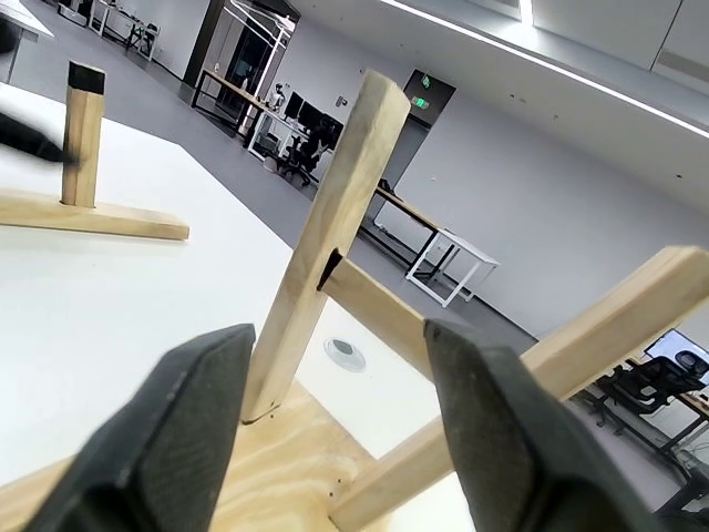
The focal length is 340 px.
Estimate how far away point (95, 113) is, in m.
0.285
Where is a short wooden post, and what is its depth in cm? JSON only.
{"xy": [380, 111], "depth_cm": 14.8}
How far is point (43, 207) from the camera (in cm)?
28.9
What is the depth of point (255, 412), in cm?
21.5
